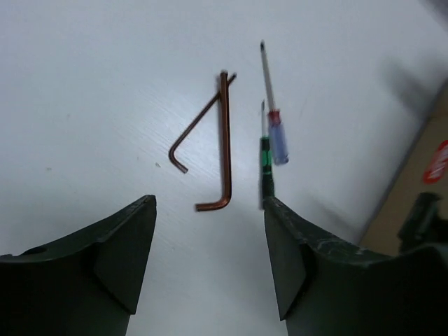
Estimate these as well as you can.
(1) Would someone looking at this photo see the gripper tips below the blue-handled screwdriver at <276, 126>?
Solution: Yes.
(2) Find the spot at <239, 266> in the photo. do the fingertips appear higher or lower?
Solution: Higher.
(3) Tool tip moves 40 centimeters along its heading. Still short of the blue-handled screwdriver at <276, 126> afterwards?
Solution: No.
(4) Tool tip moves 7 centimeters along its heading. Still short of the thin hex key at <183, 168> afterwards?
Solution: Yes.
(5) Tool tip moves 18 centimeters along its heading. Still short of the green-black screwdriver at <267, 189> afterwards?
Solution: No.
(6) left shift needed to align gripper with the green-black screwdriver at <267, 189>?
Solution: No.
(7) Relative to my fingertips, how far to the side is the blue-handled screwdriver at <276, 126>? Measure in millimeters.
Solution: Right: 82 millimeters.
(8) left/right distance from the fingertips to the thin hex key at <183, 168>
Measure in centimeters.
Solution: Left: 4.0 centimeters.
